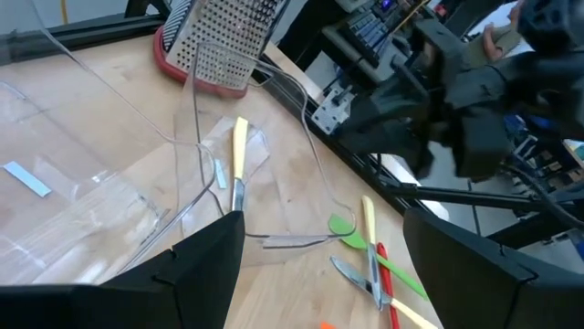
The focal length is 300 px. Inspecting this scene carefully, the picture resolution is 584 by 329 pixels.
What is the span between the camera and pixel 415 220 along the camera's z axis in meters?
0.10

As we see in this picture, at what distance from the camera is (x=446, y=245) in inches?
3.12

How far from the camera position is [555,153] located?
14.030 feet

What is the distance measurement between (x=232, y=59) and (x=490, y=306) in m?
0.44

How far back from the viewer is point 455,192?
557 mm

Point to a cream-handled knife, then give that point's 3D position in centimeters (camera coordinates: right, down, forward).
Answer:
(238, 160), at (-7.9, -1.0, 42.2)

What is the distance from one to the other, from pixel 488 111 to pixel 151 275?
304 mm

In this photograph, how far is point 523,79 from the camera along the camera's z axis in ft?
0.88

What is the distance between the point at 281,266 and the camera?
36.5 cm

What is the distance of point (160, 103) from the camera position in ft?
1.30

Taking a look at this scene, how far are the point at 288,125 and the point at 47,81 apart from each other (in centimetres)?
34.5

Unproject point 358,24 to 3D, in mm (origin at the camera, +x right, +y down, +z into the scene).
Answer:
(190, -426, 875)

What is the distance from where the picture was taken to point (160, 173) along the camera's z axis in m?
0.34

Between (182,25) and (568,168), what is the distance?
550.1cm

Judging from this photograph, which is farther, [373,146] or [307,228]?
[307,228]

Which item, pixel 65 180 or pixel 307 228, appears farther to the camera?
pixel 307 228

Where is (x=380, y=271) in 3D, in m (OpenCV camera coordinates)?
(0.138, 0.166, 0.468)

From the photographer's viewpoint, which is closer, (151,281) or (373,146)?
(151,281)
